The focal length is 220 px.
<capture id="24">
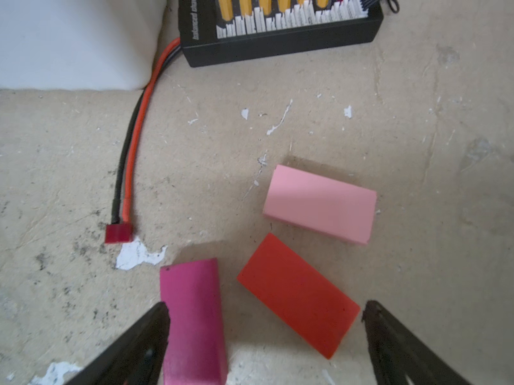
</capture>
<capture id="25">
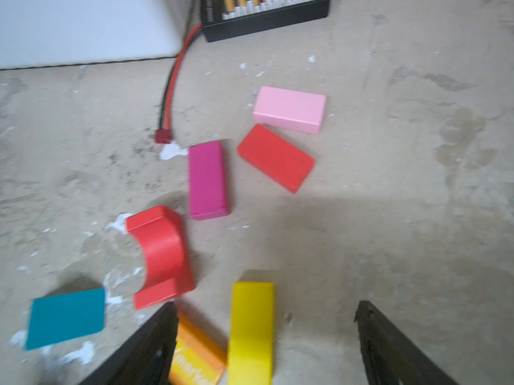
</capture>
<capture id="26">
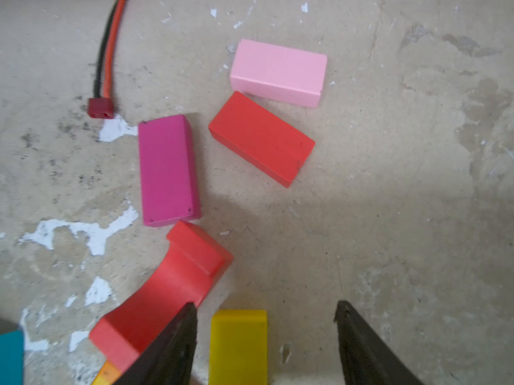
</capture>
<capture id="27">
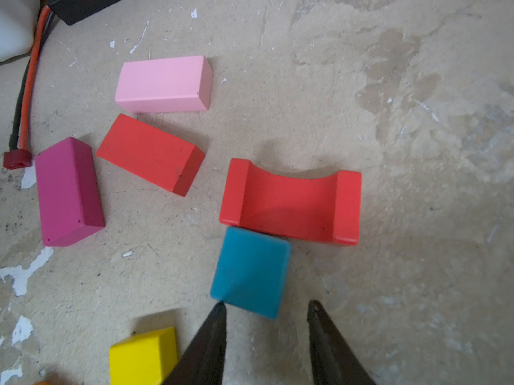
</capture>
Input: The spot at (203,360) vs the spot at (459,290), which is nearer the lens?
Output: The spot at (203,360).
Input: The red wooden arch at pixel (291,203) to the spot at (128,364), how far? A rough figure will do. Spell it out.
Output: Four inches.
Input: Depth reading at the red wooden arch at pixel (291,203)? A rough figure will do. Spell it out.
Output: Four inches.
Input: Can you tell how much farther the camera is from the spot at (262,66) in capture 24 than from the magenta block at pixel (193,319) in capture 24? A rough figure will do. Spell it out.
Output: Two inches.
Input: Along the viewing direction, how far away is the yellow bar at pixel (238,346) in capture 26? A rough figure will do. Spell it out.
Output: Four inches.
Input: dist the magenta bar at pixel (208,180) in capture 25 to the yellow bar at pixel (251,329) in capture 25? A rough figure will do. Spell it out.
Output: Four inches.
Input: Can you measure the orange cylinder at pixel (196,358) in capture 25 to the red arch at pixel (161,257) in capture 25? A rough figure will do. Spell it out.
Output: Three inches.
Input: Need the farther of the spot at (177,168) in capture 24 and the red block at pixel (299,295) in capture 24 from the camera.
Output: The spot at (177,168) in capture 24.
